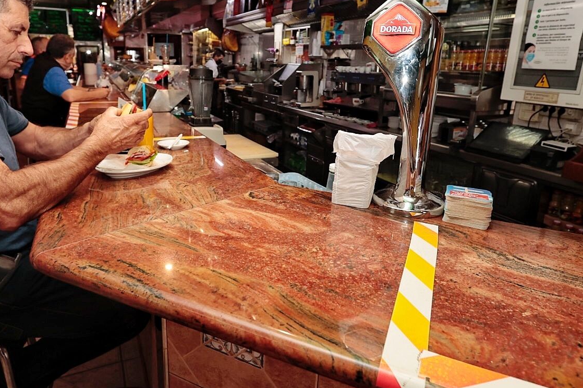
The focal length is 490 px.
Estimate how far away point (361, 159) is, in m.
0.91
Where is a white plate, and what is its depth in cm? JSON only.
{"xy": [130, 170], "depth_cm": 115.7}
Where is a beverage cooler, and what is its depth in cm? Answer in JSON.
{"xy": [469, 14], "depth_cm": 224.5}
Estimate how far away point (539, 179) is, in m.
1.77
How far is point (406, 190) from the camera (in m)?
0.96
